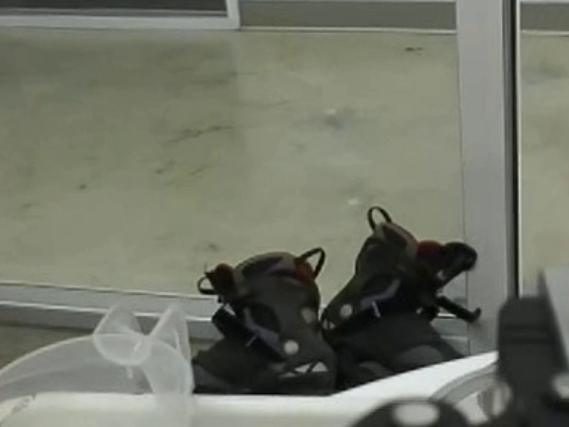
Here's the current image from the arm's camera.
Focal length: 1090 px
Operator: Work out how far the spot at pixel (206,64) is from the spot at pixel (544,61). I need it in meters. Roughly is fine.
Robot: 1.0 meters
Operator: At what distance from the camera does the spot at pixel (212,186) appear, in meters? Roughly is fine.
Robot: 2.5 meters
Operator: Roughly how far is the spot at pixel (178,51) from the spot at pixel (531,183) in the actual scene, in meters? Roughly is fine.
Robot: 1.3 meters
